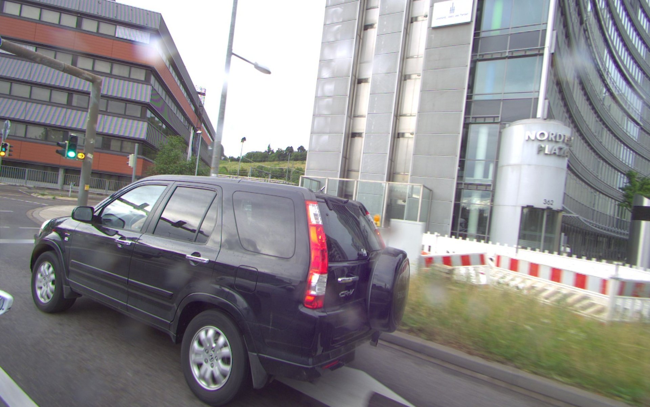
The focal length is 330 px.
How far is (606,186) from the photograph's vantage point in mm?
37481

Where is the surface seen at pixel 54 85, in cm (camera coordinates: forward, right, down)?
(3519, -2866, -1281)

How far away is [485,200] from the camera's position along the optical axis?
1822 centimetres

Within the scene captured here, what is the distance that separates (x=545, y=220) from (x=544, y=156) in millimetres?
2887

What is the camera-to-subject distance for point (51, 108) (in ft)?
115

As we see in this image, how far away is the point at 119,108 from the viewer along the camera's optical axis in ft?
135

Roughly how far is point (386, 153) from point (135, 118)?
3117cm

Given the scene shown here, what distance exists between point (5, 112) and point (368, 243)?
46985mm

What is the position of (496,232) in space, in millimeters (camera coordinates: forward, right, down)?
(17080, 8679, 997)

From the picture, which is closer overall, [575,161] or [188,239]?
[188,239]

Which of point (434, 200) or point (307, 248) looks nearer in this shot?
point (307, 248)

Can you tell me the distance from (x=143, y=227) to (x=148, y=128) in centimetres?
3982

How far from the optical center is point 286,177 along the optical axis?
168ft

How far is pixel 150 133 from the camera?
38683 millimetres

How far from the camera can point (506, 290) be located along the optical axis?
246 inches

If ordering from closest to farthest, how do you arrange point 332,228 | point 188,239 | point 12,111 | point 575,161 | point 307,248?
point 332,228 < point 188,239 < point 307,248 < point 575,161 < point 12,111

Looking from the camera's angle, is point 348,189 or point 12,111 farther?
point 12,111

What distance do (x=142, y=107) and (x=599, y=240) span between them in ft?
174

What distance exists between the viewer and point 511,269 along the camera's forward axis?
7.04m

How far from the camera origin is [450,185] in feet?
58.2

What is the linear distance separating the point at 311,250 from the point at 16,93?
4643 centimetres

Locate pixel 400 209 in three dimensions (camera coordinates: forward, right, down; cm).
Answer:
(2022, 449, -19)

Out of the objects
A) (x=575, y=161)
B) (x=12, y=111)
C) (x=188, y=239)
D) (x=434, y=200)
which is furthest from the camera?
(x=12, y=111)
